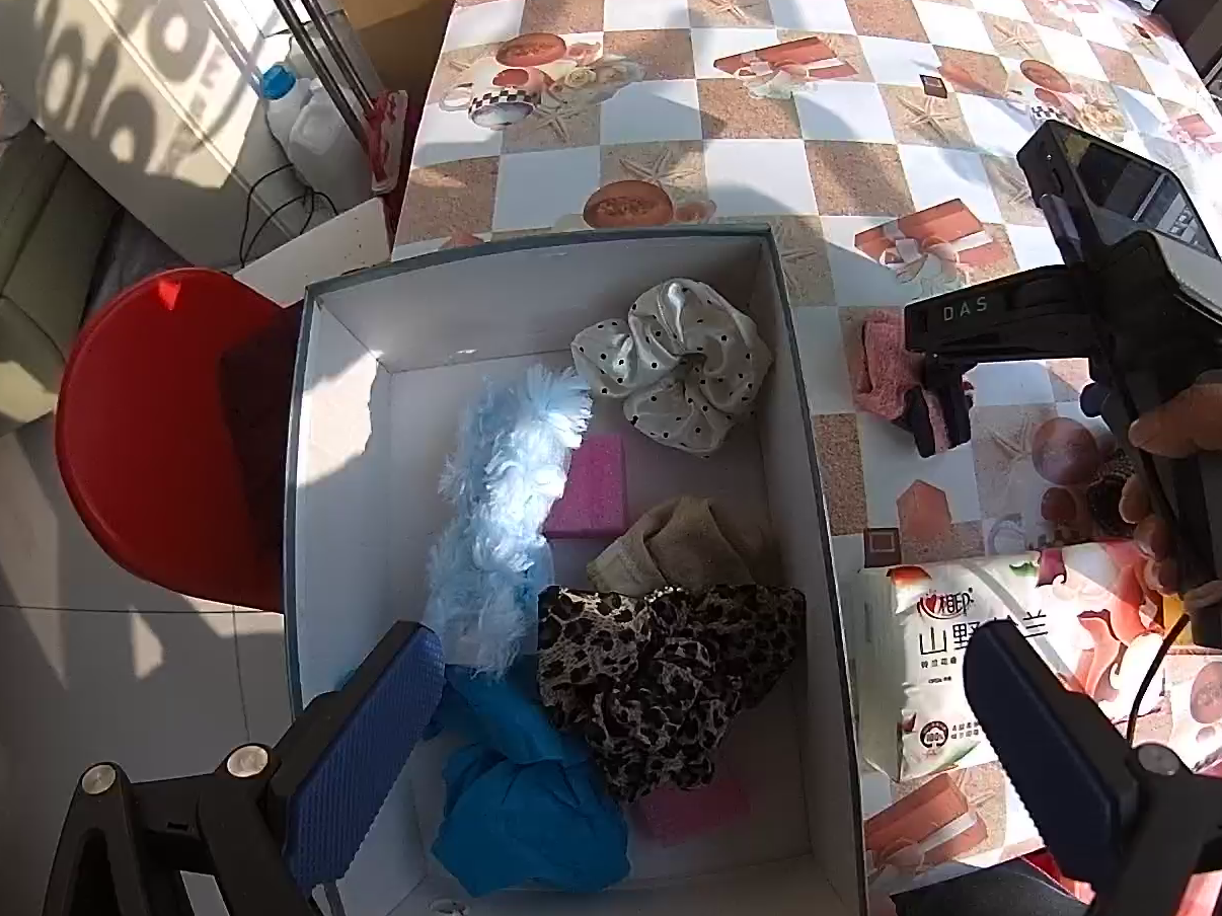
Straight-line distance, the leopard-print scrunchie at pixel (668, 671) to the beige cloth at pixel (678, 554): 0.057 m.
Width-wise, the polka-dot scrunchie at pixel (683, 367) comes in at 0.070 m.
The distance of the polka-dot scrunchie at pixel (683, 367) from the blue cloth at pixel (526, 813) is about 0.212 m.
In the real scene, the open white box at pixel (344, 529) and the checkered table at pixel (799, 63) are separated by 0.421 m, point to point.
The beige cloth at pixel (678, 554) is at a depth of 0.261 m.
